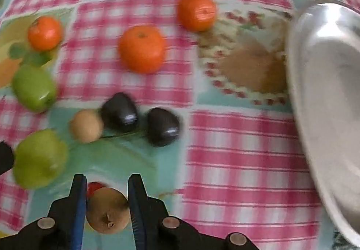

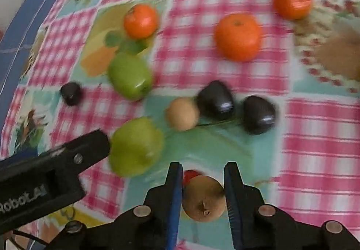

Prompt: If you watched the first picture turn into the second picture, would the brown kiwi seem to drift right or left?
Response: Right.

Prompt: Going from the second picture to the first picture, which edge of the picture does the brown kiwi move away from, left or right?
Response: Right.

